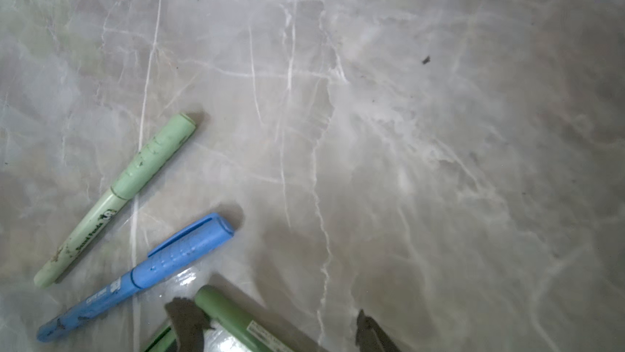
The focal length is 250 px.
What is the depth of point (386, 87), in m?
0.118
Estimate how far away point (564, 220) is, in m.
0.095
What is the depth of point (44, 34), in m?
0.190
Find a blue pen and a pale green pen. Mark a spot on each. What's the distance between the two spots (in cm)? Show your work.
Blue pen: pixel (209, 231), depth ≈ 12.2 cm
Pale green pen: pixel (168, 140), depth ≈ 13.5 cm
Offset in the image plane ≈ 5.2 cm
Depth offset = 13.5 - 12.2 = 1.3 cm
Distance = sqrt(offset in the image plane^2 + depth offset^2) = sqrt(5.2^2 + 1.3^2) = 5.4 cm
